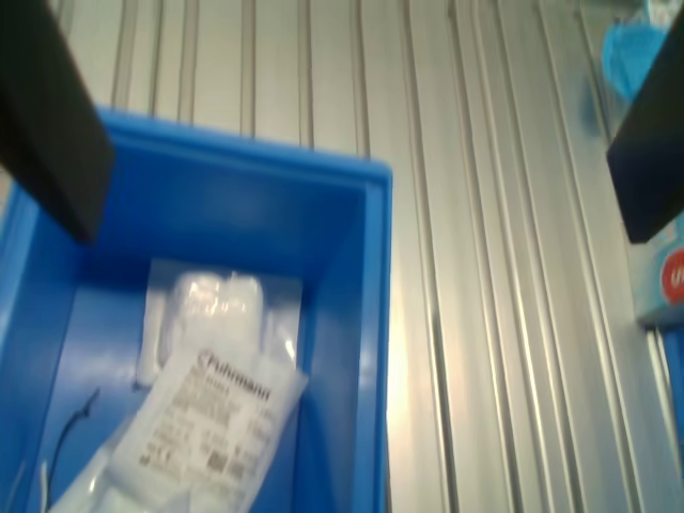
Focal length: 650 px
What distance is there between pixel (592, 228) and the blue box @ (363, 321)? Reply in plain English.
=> Around 0.276 metres.
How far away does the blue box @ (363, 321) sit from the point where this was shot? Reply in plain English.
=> It's roughly 0.271 metres from the lens.
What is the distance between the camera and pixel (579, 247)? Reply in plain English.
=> Maybe 0.470 metres.
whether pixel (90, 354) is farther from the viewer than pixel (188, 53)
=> no
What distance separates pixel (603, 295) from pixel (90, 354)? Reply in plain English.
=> roughly 0.336 metres
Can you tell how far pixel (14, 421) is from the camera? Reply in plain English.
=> It's roughly 0.268 metres from the lens.
